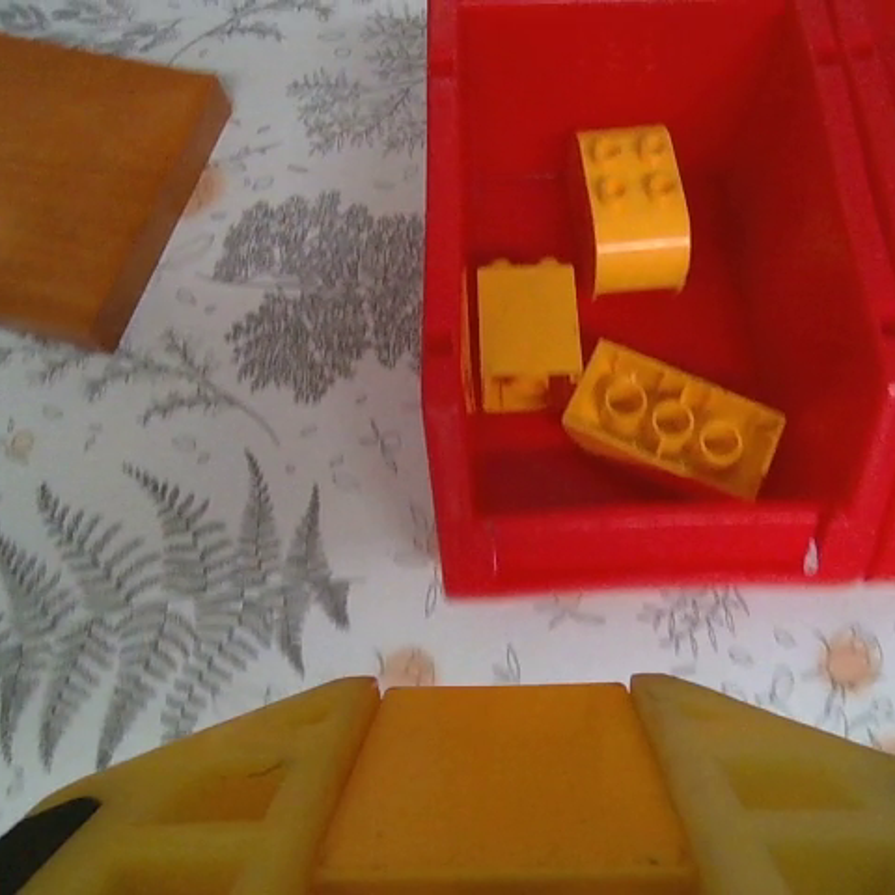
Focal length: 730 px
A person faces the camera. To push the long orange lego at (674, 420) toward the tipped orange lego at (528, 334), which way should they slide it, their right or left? Right
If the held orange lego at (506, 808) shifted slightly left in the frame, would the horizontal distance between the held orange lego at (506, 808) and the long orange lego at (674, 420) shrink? No
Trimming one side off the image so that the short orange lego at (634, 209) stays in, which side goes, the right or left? Left
